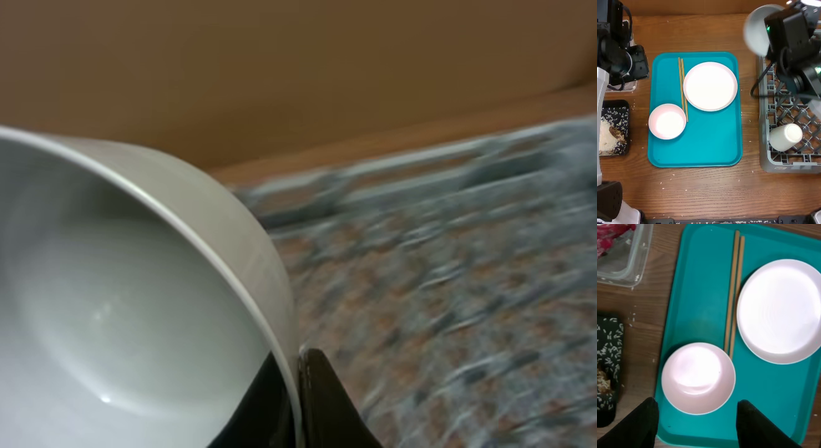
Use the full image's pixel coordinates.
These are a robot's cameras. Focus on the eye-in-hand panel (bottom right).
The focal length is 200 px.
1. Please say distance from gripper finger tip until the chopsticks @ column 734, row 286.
Around 11.9 in
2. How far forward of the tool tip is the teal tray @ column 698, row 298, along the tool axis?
Around 11.0 in
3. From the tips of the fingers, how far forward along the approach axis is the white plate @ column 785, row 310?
Around 11.4 in
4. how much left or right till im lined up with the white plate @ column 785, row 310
Right: 6.4 in
